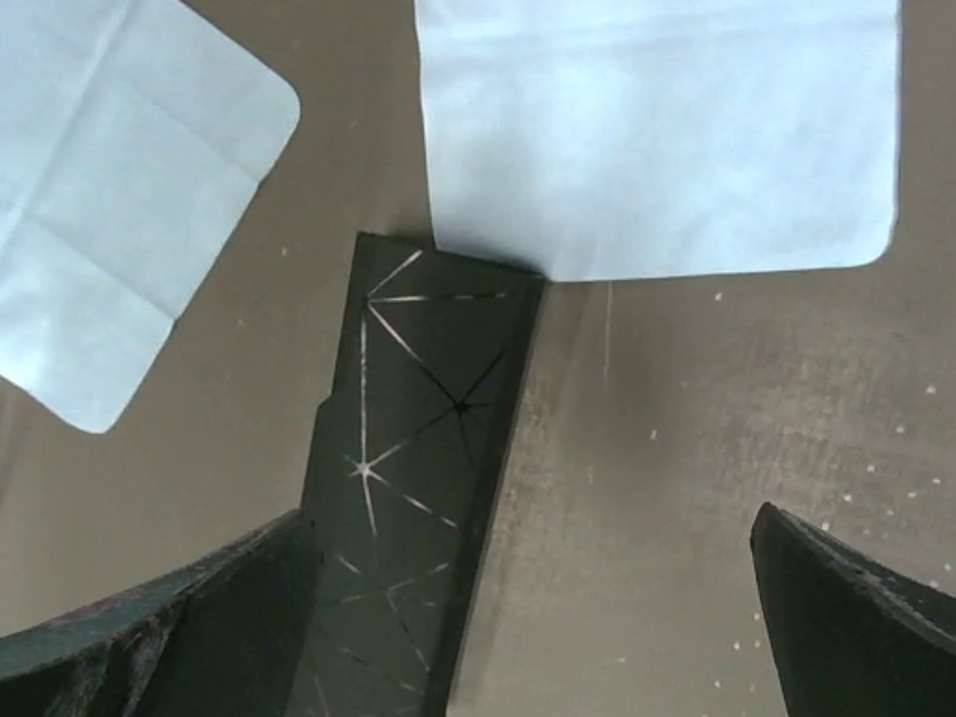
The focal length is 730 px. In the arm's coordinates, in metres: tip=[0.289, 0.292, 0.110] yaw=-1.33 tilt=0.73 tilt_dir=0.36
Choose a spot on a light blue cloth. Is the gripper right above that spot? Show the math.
Light blue cloth: pixel (627, 123)
Spot straight below the gripper: (569, 444)
Error right in the picture ~ 0.016 m
Error up in the picture ~ 0.100 m
Picture right, in the arm's axes = (cos(yaw), sin(yaw)) = (cos(-1.33), sin(-1.33)) = (0.238, -0.971)
Picture up, in the arm's axes = (-sin(yaw), cos(yaw)) = (0.971, 0.238)
Move = error right * picture right + error up * picture up = 0.016 * (0.238, -0.971) + 0.100 * (0.971, 0.238) = (0.101, 0.008) m
New position = tip + move = (0.289, 0.292) + (0.101, 0.008) = (0.390, 0.300) m
Length of the move = sqrt(0.101**2 + 0.008**2) = 0.101 m
Lined up (within 0.02 m)? 0.101 >= 0.02, so no
